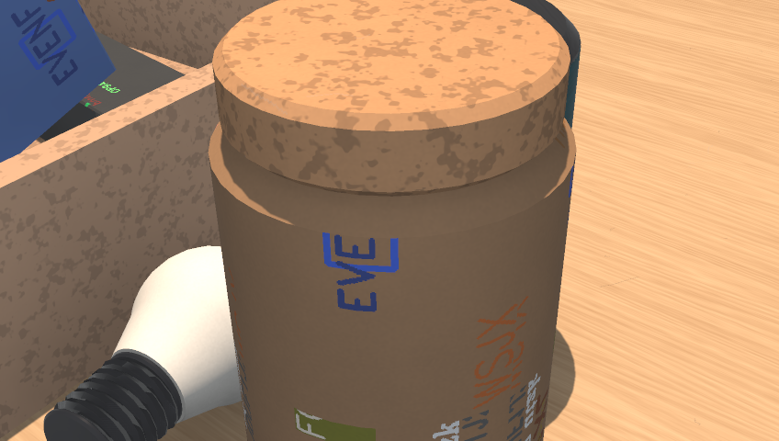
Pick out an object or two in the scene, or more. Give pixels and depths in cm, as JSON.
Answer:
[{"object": "bulb", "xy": [160, 359], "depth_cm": 24.4}]

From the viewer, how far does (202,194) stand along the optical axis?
0.308 meters

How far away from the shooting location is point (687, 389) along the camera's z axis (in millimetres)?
283

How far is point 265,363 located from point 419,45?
2.64 inches

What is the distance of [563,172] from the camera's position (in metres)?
0.165

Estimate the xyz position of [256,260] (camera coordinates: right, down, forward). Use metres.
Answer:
(-0.024, 0.007, 0.163)

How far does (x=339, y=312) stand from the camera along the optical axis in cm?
15.9

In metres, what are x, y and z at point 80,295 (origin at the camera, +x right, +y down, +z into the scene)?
(-0.093, 0.023, 0.277)

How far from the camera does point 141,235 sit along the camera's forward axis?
29.1cm

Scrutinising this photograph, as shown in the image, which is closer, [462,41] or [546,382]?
[462,41]

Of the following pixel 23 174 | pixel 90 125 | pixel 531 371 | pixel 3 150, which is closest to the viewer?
pixel 531 371

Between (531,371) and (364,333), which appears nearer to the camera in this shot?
(364,333)

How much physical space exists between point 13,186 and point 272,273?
117 mm

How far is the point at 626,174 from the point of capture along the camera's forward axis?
39.2 cm

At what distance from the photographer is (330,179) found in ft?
0.485

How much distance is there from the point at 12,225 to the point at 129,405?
6.0 centimetres

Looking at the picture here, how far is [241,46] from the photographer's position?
16.5 centimetres

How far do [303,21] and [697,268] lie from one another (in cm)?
21.2
